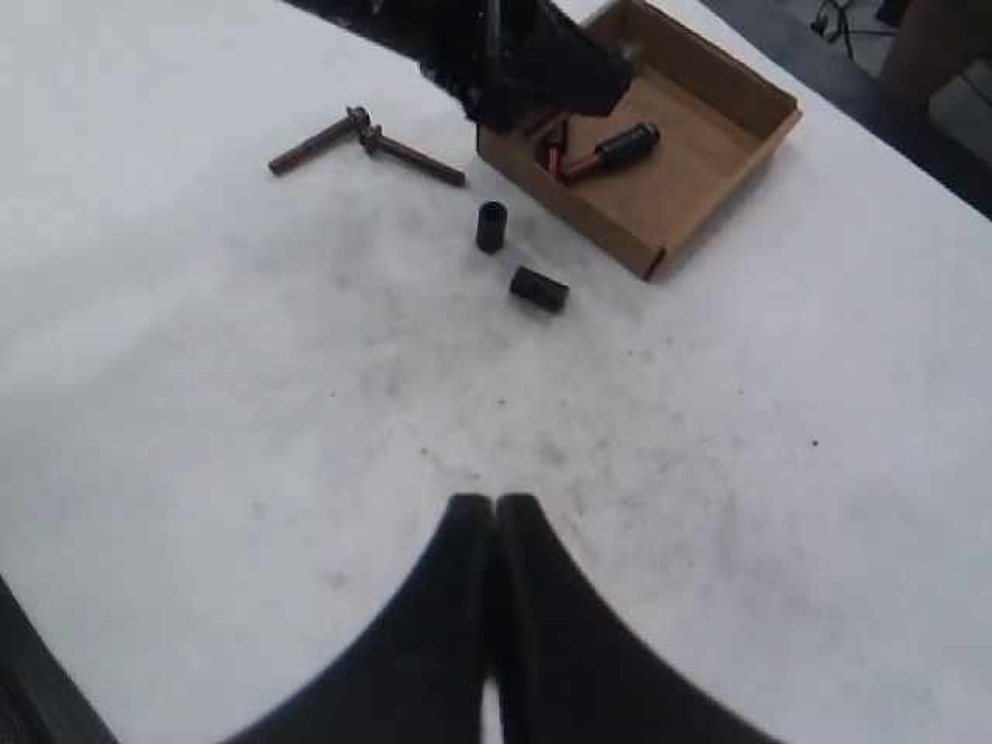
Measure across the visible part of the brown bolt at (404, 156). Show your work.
Physical size ≈ 7.1 cm
Edge pixels: (360, 132), (456, 185)
Size in the image = sqrt((456 - 360)^2 + (185 - 132)^2) = 110 px
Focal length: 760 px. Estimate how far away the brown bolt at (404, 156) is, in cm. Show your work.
Distance = focal length * physical size / size in the image = 760 * 7.1 / 110 = 49.1 cm
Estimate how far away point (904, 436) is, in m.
0.452
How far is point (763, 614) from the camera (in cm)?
40.5
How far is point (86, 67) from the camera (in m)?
0.528
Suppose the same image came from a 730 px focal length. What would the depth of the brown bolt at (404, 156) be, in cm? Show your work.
Distance = focal length * physical size / size in the image = 730 * 7.1 / 110 = 47.1 cm
